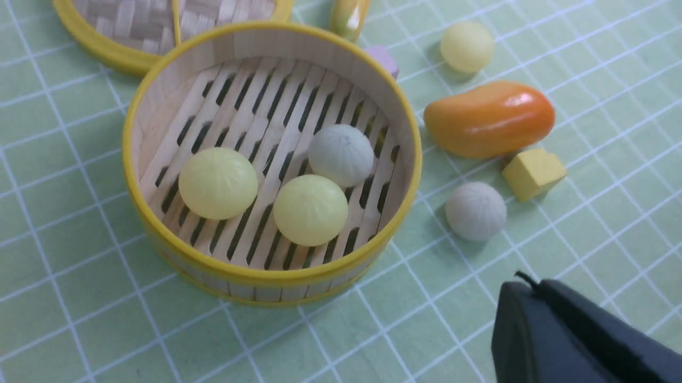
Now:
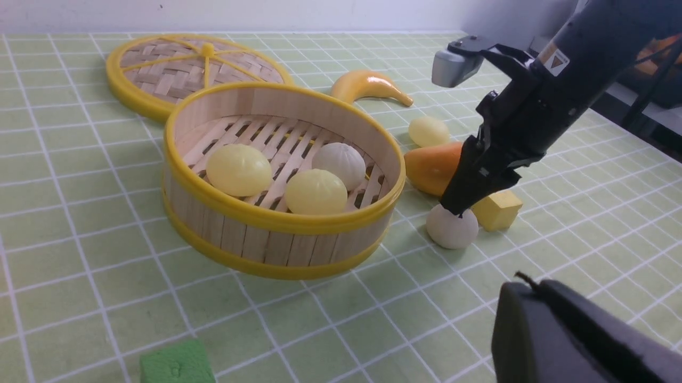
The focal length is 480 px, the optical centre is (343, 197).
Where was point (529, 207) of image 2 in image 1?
[578, 155]
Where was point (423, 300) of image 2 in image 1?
[433, 317]
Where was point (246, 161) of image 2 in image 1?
[223, 182]
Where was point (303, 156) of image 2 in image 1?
[301, 128]
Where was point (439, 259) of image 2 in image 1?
[457, 255]
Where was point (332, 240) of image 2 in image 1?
[328, 283]
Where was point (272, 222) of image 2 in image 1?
[256, 281]
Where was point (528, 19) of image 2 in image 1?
out of view
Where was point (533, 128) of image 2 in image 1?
moved
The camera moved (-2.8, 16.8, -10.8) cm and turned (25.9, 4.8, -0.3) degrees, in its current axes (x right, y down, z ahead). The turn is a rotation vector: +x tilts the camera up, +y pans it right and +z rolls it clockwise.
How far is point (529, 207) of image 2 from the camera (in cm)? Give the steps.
Same point in image 1: (578, 155)
Lens distortion: small
Corrected for the turn = (578, 155) rotated by (-25.9, -4.8, 0.3) degrees = (543, 379)
Parallax in y = 379 - 207 = 172 px
Pixels from centre = 379 - 197 = 182 px
Depth = (focal length * move down - pixels from centre * move ahead) / parallax = (480 * 16.8 - 182 * (-10.8)) / 172 = (8064 - (-1965.6)) / 172 = 10029.6 / 172 = 58.3 cm
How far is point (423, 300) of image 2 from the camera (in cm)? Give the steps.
Same point in image 1: (433, 317)
Lens distortion: small
Corrected for the turn = (433, 317) rotated by (-25.9, -4.8, 0.3) degrees = (408, 595)
Parallax in y = 595 - 300 = 295 px
Pixels from centre = 595 - 197 = 398 px
Depth = (focal length * move down - pixels from centre * move ahead) / parallax = (480 * 16.8 - 398 * (-10.8)) / 295 = (8064 - (-4298.4)) / 295 = 12362.4 / 295 = 41.9 cm
